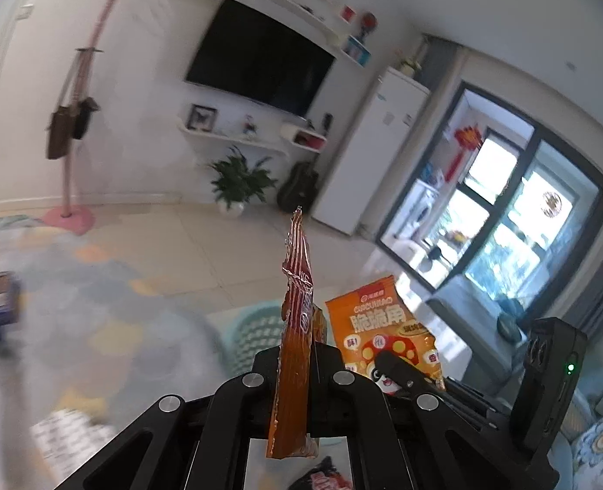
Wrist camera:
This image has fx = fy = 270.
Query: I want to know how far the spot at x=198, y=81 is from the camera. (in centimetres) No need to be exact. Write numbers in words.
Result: One hundred thirty-four centimetres.
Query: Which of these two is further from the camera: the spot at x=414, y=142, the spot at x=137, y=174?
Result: The spot at x=414, y=142.
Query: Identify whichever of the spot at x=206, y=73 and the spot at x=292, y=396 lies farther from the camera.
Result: The spot at x=206, y=73.
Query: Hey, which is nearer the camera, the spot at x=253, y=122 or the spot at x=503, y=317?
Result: The spot at x=503, y=317.
